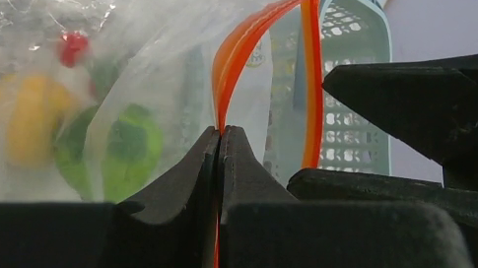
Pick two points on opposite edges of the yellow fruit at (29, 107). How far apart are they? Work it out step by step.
Physical size ≈ 6.1 cm
Endpoints: (10, 75), (52, 147)
Size in pixels = sqrt((52 - 10)^2 + (147 - 75)^2) = 83 px
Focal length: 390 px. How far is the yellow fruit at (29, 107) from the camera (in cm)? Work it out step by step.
Distance = focal length * physical size / size in pixels = 390 * 6.1 / 83 = 28.7 cm
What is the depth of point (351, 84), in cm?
18.4
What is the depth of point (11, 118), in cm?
27.4
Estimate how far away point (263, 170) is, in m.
0.098
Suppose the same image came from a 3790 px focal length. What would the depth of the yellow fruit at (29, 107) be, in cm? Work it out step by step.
Distance = focal length * physical size / size in pixels = 3790 * 6.1 / 83 = 278.5 cm
